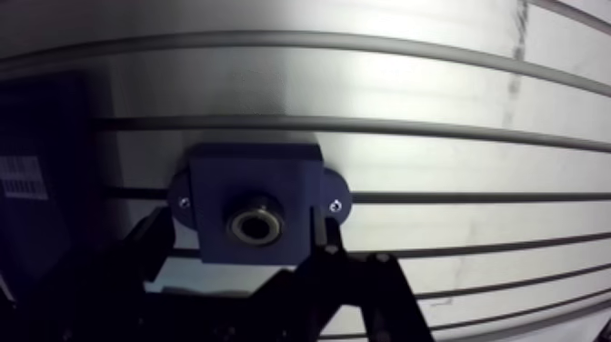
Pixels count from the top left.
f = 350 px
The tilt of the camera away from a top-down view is 26°.
